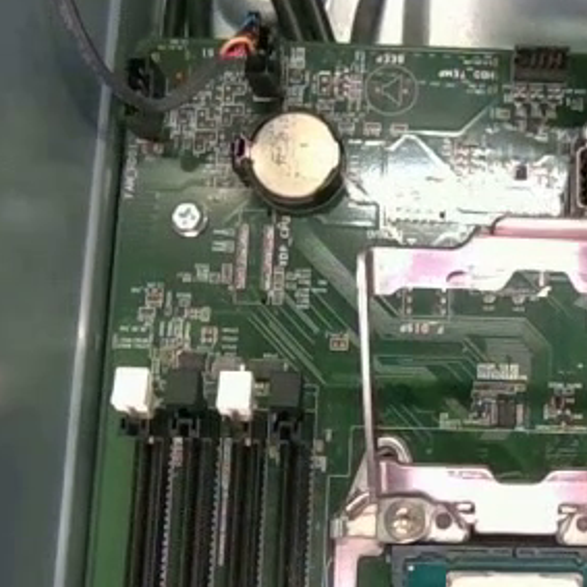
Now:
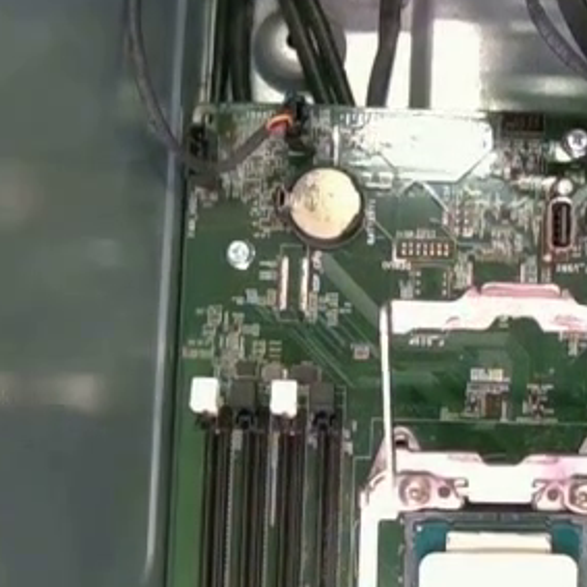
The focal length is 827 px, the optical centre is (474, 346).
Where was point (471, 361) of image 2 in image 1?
[478, 355]
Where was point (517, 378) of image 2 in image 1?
[536, 376]
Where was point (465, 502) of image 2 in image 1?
[471, 534]
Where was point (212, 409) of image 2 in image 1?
[141, 408]
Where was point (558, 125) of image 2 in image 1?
[585, 66]
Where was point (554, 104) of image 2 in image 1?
[579, 46]
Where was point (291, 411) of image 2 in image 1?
[244, 411]
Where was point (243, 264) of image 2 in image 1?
[192, 231]
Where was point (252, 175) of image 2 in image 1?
[206, 124]
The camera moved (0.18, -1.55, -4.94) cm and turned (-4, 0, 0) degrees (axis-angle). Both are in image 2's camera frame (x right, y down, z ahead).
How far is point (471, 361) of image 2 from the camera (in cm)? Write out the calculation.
In image 1: (478, 355)
Lens distortion: small
Corrected for the turn = (478, 355) rotated by (4, 0, 0) degrees = (478, 297)
Parallax in y = 297 − 361 = -64 px
Pixels from centre = 297 − 346 = -49 px
Depth = (focal length × move down − pixels from centre × move ahead) / parallax = (827 × (-1.55) − (-49) × (-4.94)) / (-64) = (-1281.85 − 242.06) / (-64) = -1523.91 / (-64) = 23.8 cm
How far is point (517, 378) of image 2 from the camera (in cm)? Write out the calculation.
In image 1: (536, 376)
Lens distortion: small
Corrected for the turn = (536, 376) rotated by (4, 0, 0) degrees = (536, 318)
Parallax in y = 318 − 378 = -60 px
Pixels from centre = 318 − 346 = -28 px
Depth = (focal length × move down − pixels from centre × move ahead) / parallax = (827 × (-1.55) − (-28) × (-4.94)) / (-60) = (-1281.85 − 138.32) / (-60) = -1420.17 / (-60) = 23.7 cm
